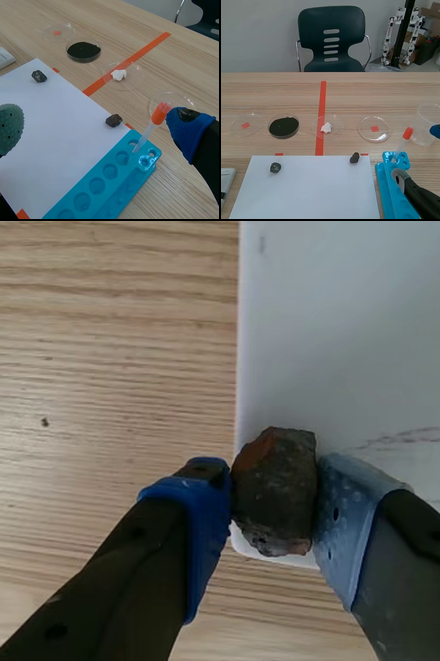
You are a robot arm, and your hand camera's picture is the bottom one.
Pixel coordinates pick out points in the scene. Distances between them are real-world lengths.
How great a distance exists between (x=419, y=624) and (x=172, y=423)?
7.2cm

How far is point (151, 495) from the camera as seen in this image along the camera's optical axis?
11.2 centimetres

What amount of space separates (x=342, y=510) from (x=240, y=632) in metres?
0.061

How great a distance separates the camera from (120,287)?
0.120 m

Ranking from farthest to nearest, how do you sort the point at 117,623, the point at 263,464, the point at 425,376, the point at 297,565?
the point at 297,565
the point at 263,464
the point at 425,376
the point at 117,623

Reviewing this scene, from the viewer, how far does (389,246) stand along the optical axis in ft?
0.305

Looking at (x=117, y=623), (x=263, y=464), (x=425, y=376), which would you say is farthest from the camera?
(x=263, y=464)

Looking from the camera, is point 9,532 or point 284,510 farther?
point 9,532

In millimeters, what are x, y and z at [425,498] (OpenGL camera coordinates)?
(44, -12, -109)

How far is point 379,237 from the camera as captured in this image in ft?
0.304

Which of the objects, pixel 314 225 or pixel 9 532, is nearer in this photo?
pixel 314 225

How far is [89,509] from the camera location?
146 mm

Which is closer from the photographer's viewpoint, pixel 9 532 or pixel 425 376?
pixel 425 376

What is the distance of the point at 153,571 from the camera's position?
94 millimetres

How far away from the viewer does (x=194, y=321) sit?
0.119 meters

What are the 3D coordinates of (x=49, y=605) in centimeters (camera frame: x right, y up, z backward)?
(-2.8, -2.7, -8.3)

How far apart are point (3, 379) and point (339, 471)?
88 millimetres

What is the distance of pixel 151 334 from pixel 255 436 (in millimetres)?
34

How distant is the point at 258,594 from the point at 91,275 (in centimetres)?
9.4

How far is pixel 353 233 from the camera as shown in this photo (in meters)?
0.093

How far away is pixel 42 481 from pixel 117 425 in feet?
0.100

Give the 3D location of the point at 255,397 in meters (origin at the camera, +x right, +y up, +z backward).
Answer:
(0.007, 0.009, -0.109)

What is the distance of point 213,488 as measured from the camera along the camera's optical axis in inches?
4.70
